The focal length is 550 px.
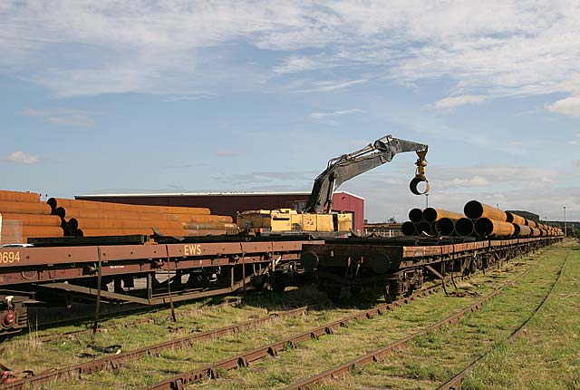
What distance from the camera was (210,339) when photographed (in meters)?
8.34

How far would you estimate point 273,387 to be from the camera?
5973 mm

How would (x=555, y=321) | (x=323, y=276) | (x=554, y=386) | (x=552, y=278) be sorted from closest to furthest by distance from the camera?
1. (x=554, y=386)
2. (x=555, y=321)
3. (x=323, y=276)
4. (x=552, y=278)

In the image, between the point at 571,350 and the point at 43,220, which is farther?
the point at 43,220

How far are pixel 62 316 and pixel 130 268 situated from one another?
270 centimetres

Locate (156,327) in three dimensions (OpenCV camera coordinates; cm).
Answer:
(-228, 227, 935)

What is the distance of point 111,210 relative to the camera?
16.5 metres

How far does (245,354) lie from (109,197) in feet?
139

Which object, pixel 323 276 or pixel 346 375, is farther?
pixel 323 276

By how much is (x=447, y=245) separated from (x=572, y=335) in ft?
17.8

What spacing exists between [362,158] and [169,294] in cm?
1439

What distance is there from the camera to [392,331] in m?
9.20

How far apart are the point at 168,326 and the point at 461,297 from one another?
24.4ft

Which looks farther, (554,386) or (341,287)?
(341,287)

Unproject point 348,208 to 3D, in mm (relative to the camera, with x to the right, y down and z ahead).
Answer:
(5096, 1146, 47719)

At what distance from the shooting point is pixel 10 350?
7.48 meters

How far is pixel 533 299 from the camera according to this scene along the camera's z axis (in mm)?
12898

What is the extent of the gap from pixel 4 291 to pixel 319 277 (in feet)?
21.9

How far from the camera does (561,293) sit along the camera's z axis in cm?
1407

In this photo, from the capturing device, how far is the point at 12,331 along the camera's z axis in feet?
23.0

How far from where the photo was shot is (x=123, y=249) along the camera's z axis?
8344 millimetres

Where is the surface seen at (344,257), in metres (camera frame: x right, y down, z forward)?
(1.15, 1.31, 11.52)

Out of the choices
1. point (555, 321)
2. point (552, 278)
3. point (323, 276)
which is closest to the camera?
point (555, 321)
